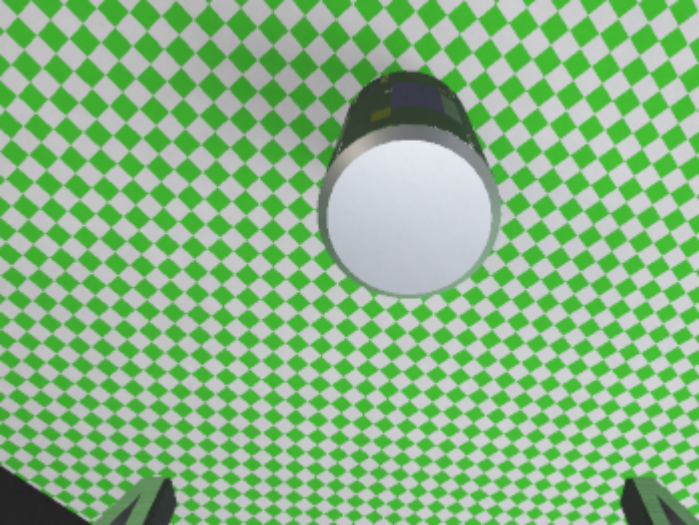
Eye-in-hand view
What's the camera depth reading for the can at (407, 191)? About 21.1cm
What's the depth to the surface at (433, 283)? About 22.6cm
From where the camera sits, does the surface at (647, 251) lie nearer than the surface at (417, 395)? Yes
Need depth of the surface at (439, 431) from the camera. About 41.1cm
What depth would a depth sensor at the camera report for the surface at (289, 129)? About 33.0cm
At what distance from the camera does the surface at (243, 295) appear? About 37.5cm
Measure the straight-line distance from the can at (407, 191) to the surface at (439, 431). About 24.8cm
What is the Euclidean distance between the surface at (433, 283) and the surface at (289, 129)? About 14.4cm
